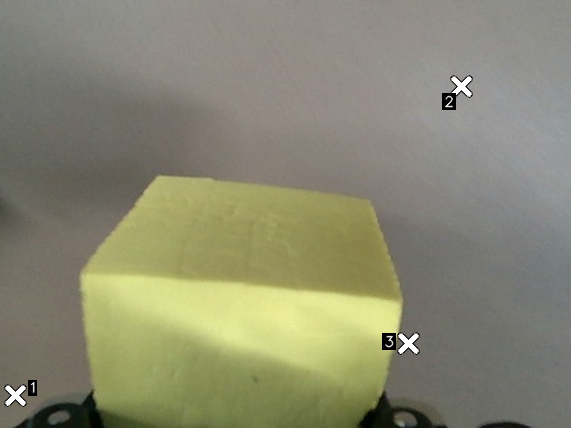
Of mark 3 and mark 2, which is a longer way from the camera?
Mark 3

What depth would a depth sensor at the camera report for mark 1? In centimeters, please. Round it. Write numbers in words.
Thirty centimetres

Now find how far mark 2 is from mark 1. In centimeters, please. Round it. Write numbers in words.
Twenty-nine centimetres

